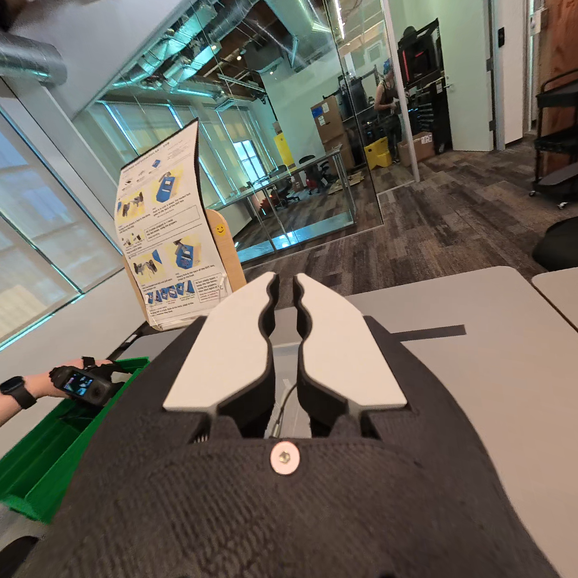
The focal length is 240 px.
Question: Give the depth of point (461, 60) relative to the camera. Round it.
Answer: About 10 feet.

Question: Is the desk at (500, 359) farther from the camera than point (521, 106)? Return a boolean.
Answer: False

Question: I want to know how far the desk at (500, 359) is from point (45, 239). Round it.
Answer: About 12 feet.

Question: point (358, 387) further than 0.099 feet from cam
Return a boolean.
Answer: True

